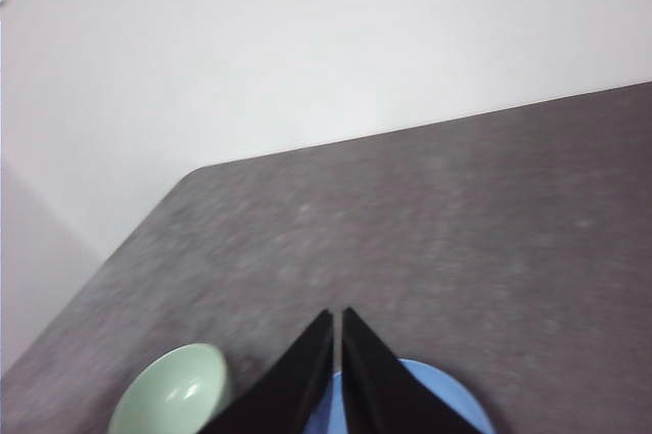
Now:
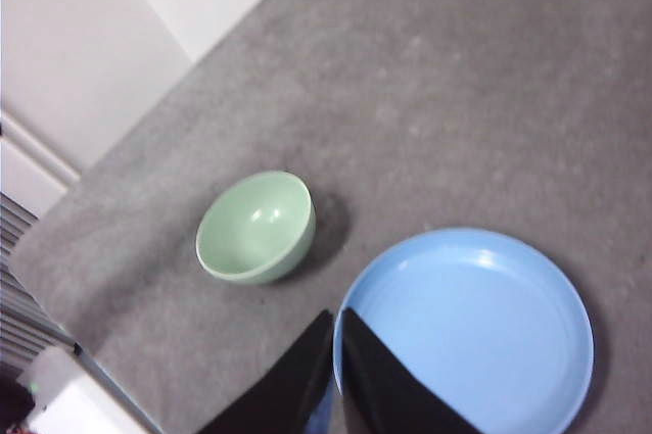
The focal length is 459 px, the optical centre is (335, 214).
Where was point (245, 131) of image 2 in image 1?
[158, 314]
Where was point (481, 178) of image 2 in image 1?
[377, 311]
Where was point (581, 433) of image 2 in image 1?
out of view
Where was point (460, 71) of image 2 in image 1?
[344, 226]
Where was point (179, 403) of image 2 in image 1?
out of view
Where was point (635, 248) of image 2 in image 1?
[509, 344]
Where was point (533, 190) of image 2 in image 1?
[420, 312]
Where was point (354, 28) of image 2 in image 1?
[251, 205]
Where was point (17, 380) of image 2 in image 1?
out of view
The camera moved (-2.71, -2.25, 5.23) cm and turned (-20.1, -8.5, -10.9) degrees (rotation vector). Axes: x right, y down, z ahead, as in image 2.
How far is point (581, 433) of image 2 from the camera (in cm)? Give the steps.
Same point in image 1: out of view, so can't triangulate
Estimated depth ≈ 32.0 cm
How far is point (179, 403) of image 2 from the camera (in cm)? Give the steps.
Same point in image 1: out of view, so can't triangulate
Estimated depth ≈ 44.7 cm
